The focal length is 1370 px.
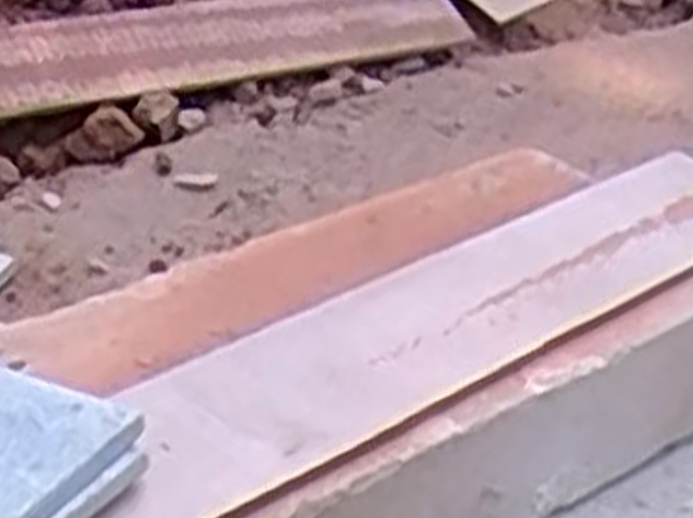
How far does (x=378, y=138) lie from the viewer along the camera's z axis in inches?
46.49

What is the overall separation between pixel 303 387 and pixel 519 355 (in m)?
0.12

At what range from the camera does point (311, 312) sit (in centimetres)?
70.7

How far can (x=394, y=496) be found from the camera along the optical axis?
641 mm

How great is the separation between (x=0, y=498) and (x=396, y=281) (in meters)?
0.27

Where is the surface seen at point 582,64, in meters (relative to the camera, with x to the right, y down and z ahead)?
(0.234, -0.193, 1.356)

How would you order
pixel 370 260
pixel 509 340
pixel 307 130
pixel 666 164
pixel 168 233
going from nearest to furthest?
pixel 509 340
pixel 370 260
pixel 666 164
pixel 168 233
pixel 307 130

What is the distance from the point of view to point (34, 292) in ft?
3.05

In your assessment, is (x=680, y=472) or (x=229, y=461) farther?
(x=680, y=472)

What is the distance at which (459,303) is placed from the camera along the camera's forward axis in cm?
72.4

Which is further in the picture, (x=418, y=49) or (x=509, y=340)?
(x=418, y=49)

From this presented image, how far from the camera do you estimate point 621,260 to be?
780mm

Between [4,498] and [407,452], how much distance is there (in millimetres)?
190

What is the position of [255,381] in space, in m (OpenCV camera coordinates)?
(-0.044, 0.059, 0.660)

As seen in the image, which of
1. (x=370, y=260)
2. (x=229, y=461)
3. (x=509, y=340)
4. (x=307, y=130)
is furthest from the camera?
(x=307, y=130)

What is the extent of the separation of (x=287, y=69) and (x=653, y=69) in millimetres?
393

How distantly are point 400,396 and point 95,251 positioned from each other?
1.263ft

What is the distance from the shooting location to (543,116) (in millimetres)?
1215

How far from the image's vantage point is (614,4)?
1552 millimetres

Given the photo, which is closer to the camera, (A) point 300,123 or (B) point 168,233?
(B) point 168,233

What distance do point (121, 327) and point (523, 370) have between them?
20.9 cm

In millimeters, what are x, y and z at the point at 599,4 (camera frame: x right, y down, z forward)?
(284, -287, 1541)

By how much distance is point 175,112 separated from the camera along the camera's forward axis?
3.730ft
